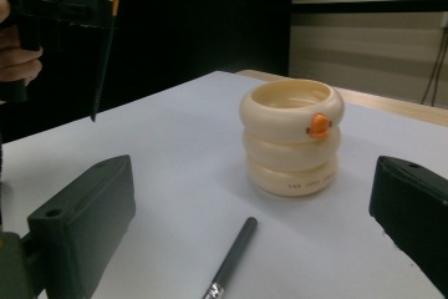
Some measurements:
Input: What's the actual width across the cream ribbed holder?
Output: 95 mm
